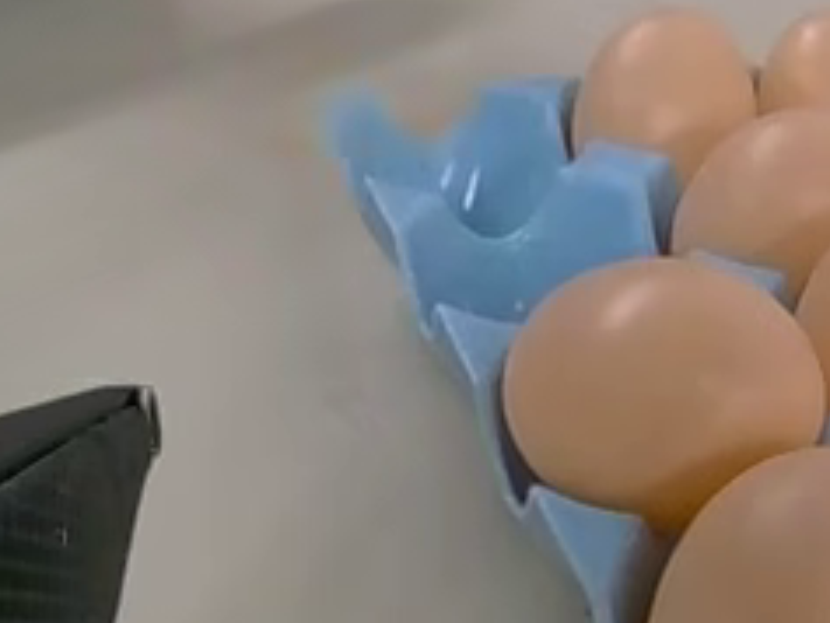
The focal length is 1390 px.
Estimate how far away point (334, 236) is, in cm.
32.3
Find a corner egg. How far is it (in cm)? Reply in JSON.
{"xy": [660, 376], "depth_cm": 20.4}
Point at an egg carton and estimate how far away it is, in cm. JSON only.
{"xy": [488, 218], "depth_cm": 29.1}
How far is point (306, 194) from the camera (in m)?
0.339
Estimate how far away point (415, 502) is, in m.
0.252
